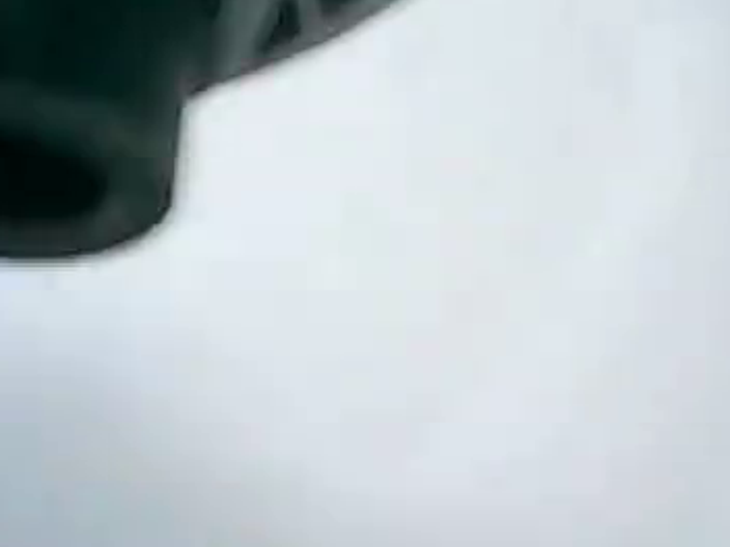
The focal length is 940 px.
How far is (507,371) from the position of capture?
0.173 metres

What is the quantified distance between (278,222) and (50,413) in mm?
60

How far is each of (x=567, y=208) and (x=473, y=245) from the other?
0.057ft

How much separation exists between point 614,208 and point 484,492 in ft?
0.201

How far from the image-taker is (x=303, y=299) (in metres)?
0.172

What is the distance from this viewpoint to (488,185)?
162 mm

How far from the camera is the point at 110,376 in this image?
0.180m

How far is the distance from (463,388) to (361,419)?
0.020 meters

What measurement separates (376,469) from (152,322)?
51 millimetres

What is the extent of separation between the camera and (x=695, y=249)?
163 mm

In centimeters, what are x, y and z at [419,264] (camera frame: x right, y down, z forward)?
(1.0, -0.2, 16.8)

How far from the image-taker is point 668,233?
162 mm

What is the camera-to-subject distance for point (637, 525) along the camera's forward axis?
181 millimetres

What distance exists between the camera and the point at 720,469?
0.578 ft

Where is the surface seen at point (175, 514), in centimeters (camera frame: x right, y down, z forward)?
(-3.8, 4.8, 18.9)

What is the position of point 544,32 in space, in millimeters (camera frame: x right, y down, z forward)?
(29, -39, 154)

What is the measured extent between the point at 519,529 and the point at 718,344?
0.053 meters

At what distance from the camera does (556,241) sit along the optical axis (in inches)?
6.48
